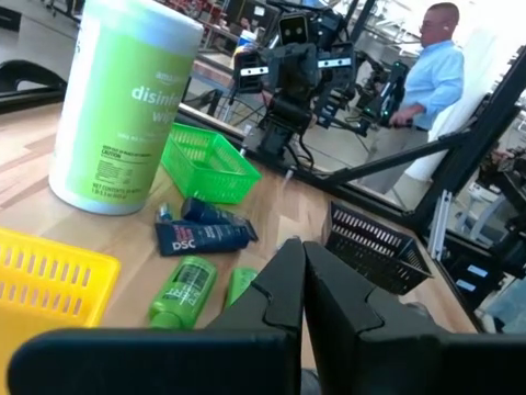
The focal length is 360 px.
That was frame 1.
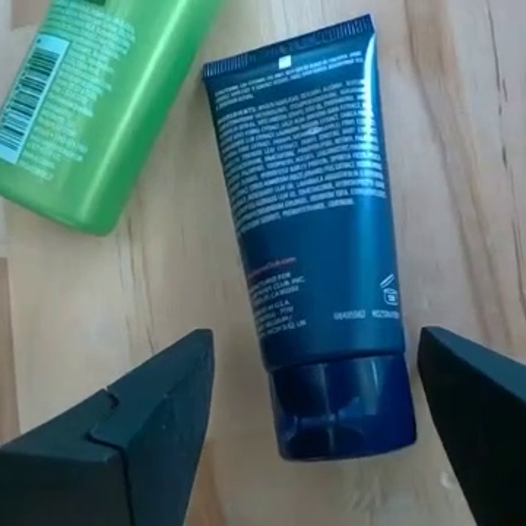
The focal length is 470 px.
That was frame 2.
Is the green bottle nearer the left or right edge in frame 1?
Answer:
left
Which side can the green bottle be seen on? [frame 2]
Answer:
left
